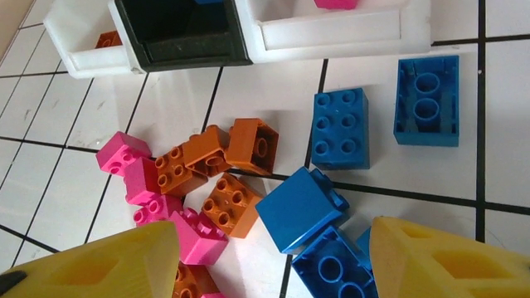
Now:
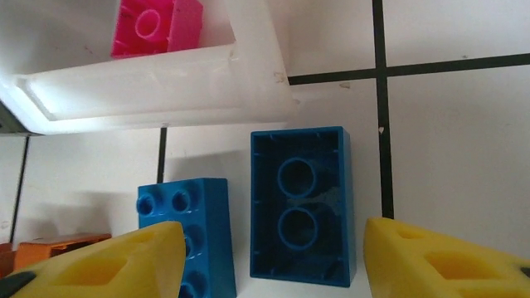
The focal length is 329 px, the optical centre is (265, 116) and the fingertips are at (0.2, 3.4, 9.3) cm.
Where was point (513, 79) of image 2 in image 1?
out of view
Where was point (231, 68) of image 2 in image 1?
[400, 14]
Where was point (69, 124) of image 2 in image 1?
[276, 53]
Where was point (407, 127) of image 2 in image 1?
[498, 70]
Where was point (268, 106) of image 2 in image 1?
[417, 39]
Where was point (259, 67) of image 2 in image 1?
[418, 13]
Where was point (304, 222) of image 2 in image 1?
[430, 106]
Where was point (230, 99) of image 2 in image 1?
[394, 34]
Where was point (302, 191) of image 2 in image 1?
[429, 90]
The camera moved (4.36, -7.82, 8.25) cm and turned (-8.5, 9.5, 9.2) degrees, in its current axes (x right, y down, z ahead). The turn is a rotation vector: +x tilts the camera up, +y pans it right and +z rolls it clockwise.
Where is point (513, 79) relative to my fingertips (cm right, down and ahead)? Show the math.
Match in image 1: out of view, so can't triangulate
Depth ≈ 10.8 cm
Right of the camera ≈ 8.3 cm
Down from the camera ≈ -1.2 cm
From the fingertips = (right, down, depth) - fingertips = (8.3, -1.2, 10.8) - (0.2, 3.4, 9.3) = (8.1, -4.6, 1.5) cm
Between the fingers? no
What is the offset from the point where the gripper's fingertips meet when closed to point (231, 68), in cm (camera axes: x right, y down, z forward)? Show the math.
Match in image 1: (400, 14)
Lens distortion: small
Without the rotation = (400, 14) rotated by (8.5, -9.5, -9.2) degrees = (324, -52)
Parallax in y = -52 - 68 = -120 px
Pixels from centre = -52 - 116 = -168 px
Depth = (focal length · move down - pixels from centre · move ahead) / parallax = (329 · (-7.82) - (-168) · 8.25) / (-120) = (-2572.78 - (-1386)) / (-120) = -1186.78 / (-120) = 9.9 cm
Right of the camera = (x - centre x) · depth / focal length = (231 - 265) · 9.9 / 329 = -1.0 cm
Down from the camera = (y - centre y) · depth / focal length = (68 - 116) · 9.9 / 329 = -1.4 cm
From the fingertips = (right, down, depth) - fingertips = (-1.0, -1.4, 9.9) - (0.2, 3.4, 9.3) = (-1.2, -4.8, 0.6) cm
Between the fingers? no
